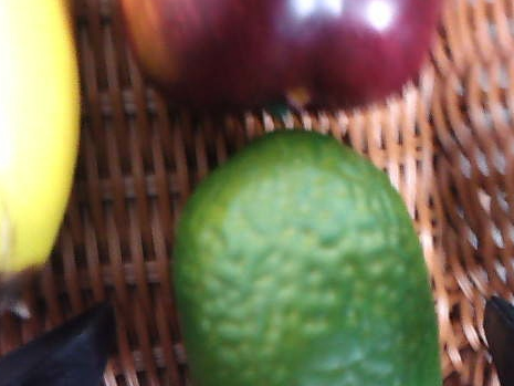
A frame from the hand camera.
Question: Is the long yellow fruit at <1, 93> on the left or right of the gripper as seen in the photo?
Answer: I'm going with left.

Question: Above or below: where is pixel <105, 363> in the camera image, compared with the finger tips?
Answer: Pixel <105, 363> appears below the finger tips in the camera image.

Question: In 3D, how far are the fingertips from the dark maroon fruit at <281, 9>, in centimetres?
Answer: Approximately 7.2 centimetres.

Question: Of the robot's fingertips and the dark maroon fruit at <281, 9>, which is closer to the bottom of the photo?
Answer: The robot's fingertips are closer to the bottom edge than the dark maroon fruit at <281, 9>.

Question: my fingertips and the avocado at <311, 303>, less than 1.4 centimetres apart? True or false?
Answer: false

